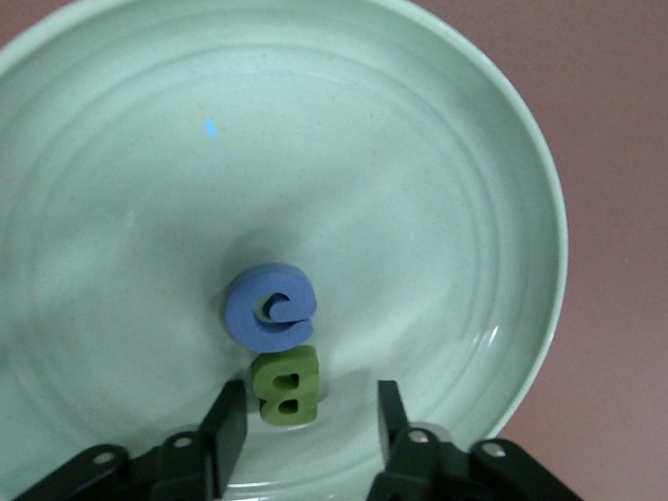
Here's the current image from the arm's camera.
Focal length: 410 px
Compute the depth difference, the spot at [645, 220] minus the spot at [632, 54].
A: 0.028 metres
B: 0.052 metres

A: 0.028 metres

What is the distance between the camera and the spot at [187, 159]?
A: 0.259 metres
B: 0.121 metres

B: 0.121 metres

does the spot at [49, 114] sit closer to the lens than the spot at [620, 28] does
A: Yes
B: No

A: Yes

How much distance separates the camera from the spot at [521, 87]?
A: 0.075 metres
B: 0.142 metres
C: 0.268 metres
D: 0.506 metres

B: 0.142 metres

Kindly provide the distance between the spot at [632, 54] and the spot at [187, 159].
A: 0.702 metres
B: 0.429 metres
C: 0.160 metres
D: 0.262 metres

C: 0.160 metres

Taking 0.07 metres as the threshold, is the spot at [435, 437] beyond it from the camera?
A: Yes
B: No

A: Yes

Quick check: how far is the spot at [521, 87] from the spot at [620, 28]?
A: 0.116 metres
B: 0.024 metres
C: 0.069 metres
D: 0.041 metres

D: 0.041 metres

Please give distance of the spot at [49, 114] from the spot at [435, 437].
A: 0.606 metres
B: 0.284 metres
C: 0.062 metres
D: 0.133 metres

D: 0.133 metres

